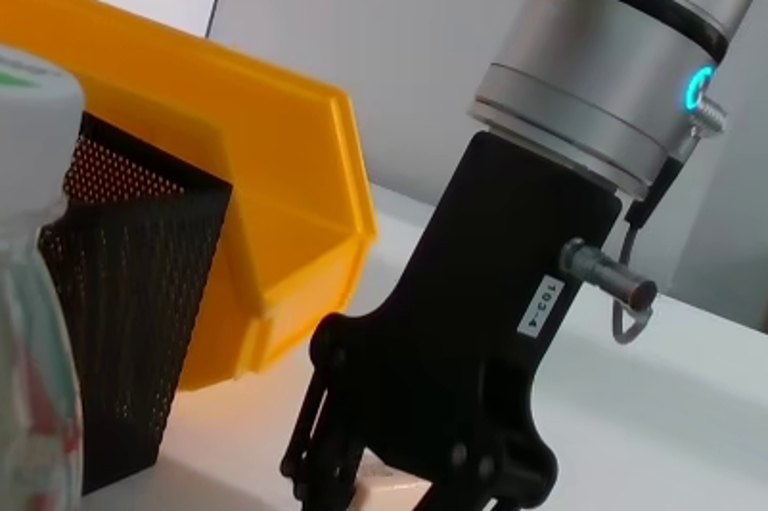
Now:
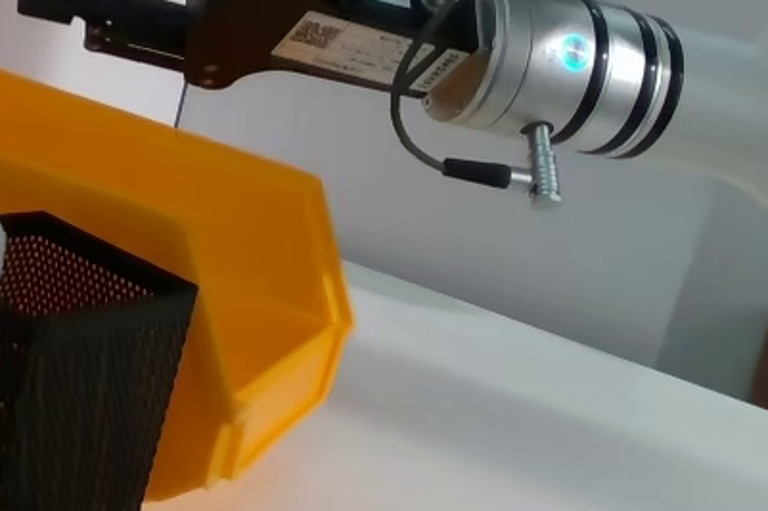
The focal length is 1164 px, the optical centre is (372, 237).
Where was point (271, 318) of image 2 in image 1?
[297, 227]
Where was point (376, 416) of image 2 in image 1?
hidden
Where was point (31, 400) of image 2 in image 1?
[77, 282]
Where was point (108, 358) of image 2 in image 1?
[148, 248]
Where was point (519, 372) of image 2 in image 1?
hidden
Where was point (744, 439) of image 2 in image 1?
[751, 362]
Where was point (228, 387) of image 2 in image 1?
[259, 284]
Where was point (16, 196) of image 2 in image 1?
hidden
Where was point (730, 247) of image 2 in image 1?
[750, 187]
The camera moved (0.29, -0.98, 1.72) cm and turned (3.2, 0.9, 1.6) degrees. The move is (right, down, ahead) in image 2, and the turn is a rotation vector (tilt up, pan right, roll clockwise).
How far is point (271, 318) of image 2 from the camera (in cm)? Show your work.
Same point in image 1: (297, 227)
Lens distortion: small
Corrected for the turn = (297, 227) rotated by (-3.2, -0.9, -1.6) degrees = (279, 294)
Disparity in y = 294 - 318 = -24 px
Pixels from centre = 294 - 237 = 57 px
Depth = (focal length × move down - pixels from centre × move ahead) / disparity = (1164 × (-0.98) - 57 × 1.72) / (-24) = (-1140.72 - 98.04) / (-24) = -1238.76 / (-24) = 51.6 cm
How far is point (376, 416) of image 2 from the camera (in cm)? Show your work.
Same point in image 1: hidden, so can't triangulate
Depth by eye ≈ 59.6 cm
